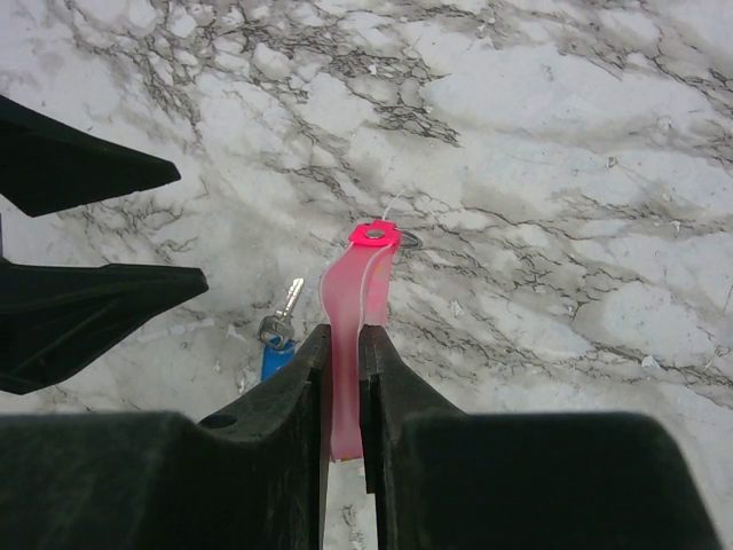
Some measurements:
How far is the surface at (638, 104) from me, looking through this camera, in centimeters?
Approx. 30.7 centimeters
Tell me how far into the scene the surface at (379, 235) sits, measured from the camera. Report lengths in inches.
Approx. 7.0 inches
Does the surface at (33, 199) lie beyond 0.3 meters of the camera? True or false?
False
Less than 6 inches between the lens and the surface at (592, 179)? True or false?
False
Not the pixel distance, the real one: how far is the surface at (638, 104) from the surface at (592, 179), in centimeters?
Approx. 6.3 centimeters
